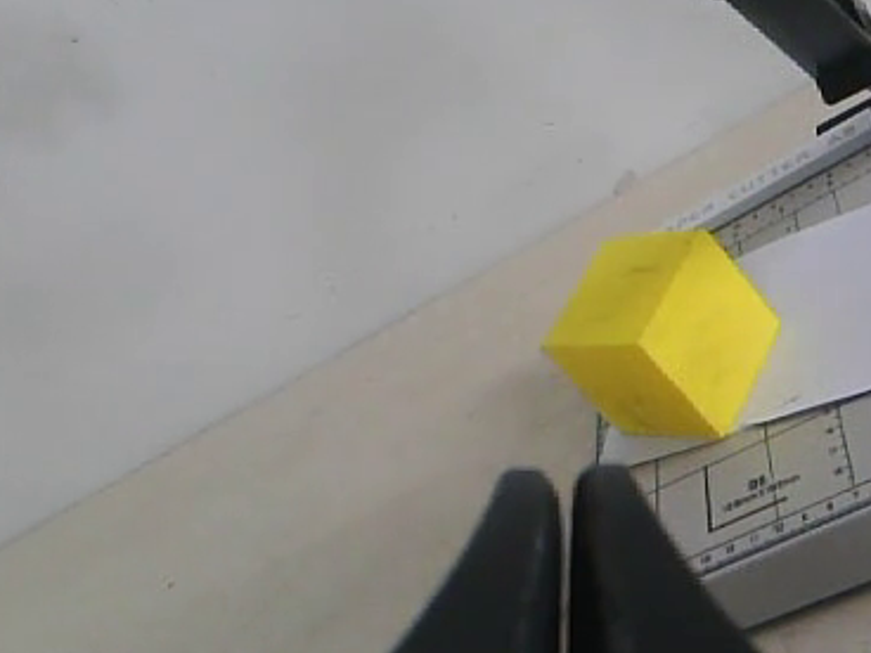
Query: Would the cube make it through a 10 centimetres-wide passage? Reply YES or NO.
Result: YES
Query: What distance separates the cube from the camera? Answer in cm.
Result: 44.2 centimetres
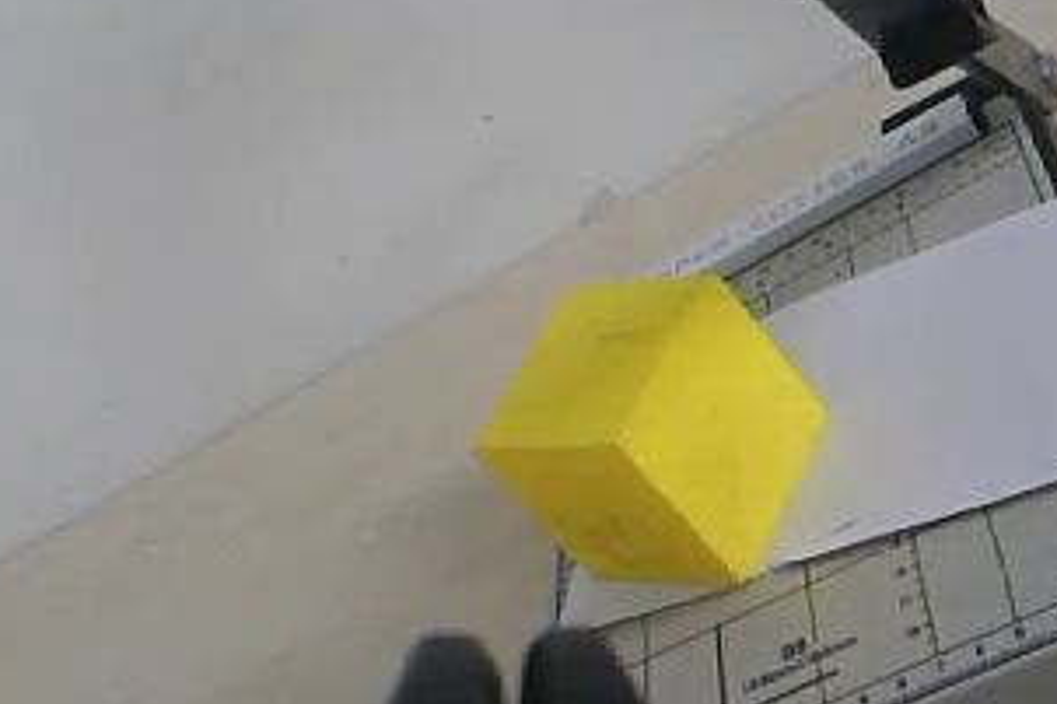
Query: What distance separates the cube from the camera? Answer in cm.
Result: 44.1 centimetres
